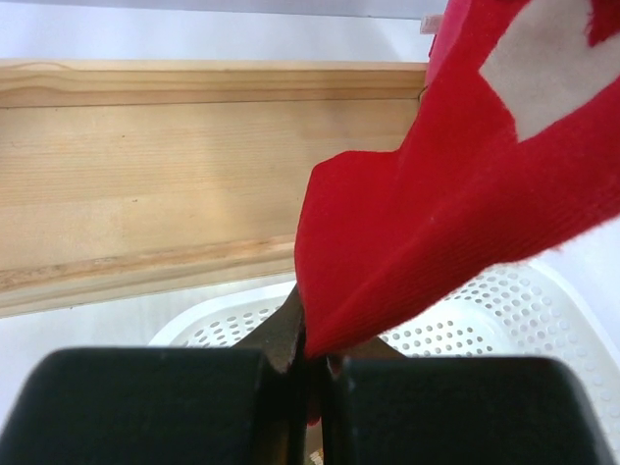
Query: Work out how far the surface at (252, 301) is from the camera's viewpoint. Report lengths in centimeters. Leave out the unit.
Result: 26
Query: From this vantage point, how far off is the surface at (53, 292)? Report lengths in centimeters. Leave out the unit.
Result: 29
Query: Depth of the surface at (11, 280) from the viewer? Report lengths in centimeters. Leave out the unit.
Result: 27
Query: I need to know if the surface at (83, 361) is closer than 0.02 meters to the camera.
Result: No.
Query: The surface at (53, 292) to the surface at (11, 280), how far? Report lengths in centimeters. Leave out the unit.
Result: 3
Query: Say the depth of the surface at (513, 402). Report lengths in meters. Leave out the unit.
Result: 0.03
